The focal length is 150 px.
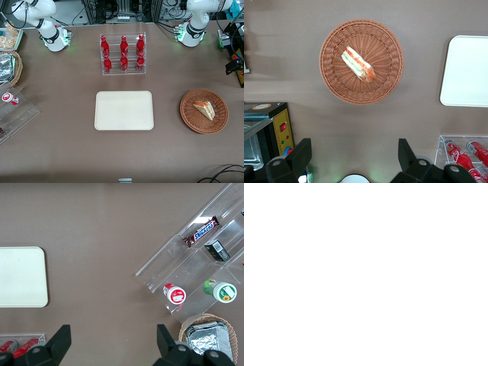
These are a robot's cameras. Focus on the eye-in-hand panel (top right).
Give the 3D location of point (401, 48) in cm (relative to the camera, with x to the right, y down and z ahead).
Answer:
(11.6, -15.1, 50.1)

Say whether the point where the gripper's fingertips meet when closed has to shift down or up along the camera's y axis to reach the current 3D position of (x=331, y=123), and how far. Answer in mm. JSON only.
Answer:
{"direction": "down", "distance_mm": 75}

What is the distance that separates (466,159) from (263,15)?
35.12 inches

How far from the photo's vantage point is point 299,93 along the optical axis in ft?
1.99

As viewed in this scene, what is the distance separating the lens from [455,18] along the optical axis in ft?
1.70

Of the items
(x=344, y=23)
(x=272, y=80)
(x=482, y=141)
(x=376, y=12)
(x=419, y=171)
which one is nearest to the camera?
(x=419, y=171)

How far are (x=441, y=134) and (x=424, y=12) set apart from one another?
49.1cm

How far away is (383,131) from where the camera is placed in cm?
64.4

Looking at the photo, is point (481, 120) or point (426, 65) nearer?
point (426, 65)

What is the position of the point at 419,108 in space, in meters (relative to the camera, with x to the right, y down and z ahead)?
(0.216, 0.060, 0.612)

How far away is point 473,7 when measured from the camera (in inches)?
20.01

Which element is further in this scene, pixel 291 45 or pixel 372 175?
pixel 372 175

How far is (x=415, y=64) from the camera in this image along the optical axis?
1.853ft

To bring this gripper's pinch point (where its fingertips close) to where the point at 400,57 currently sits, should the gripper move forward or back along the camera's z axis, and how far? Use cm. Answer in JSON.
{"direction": "forward", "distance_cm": 34.5}

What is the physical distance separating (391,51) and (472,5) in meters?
0.32

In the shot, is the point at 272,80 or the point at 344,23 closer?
the point at 344,23

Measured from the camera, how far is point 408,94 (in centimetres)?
59.7

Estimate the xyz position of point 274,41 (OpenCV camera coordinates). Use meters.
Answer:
(-0.349, -0.197, 0.554)

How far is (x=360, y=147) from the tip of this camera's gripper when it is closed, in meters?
0.54

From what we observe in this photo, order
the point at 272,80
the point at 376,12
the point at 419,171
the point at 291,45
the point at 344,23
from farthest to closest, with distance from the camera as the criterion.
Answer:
the point at 272,80
the point at 291,45
the point at 376,12
the point at 344,23
the point at 419,171

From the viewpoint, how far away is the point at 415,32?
21.05 inches

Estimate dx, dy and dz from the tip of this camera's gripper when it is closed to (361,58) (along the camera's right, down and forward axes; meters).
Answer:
(-0.005, -0.164, 0.311)

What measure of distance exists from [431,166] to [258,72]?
0.70 m

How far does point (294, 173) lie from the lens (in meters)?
0.11

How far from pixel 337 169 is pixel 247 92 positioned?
20.52 inches

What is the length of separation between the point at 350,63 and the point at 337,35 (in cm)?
11.1

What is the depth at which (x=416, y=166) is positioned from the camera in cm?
10.0
